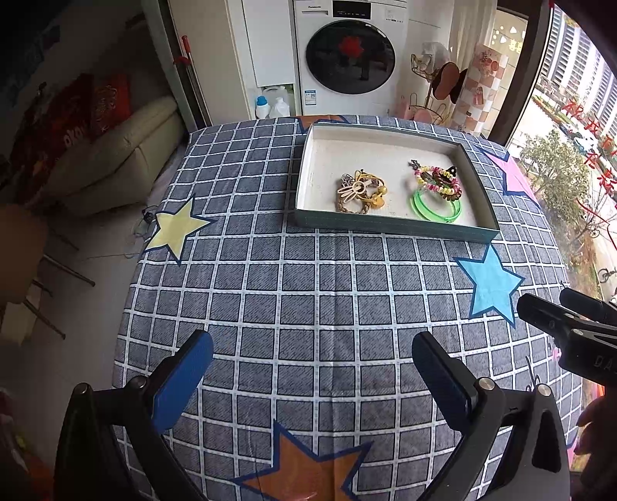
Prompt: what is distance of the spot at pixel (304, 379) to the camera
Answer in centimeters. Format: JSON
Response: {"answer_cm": 22.4}

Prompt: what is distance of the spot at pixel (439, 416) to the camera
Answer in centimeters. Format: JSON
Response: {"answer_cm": 19.3}

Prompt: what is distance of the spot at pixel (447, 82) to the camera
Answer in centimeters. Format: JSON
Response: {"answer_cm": 77.7}

